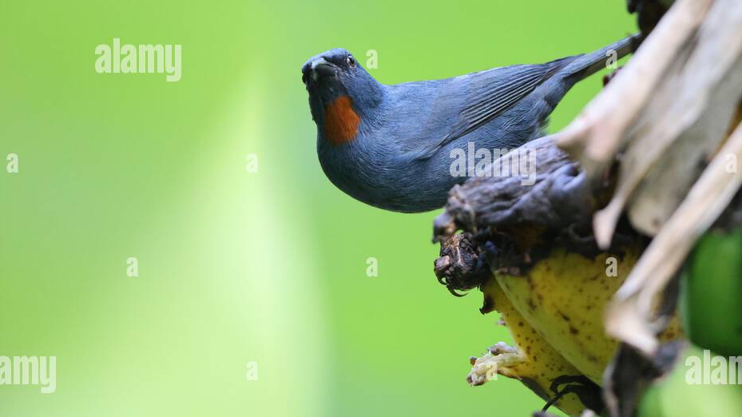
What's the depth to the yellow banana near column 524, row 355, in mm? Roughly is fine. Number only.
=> 585
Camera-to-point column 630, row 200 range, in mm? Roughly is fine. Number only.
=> 487
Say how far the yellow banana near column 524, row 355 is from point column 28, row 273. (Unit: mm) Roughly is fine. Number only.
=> 400
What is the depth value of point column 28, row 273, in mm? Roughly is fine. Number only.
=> 864
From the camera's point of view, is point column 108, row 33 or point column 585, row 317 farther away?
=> point column 108, row 33
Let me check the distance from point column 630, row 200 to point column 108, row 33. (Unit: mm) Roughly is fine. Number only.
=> 472
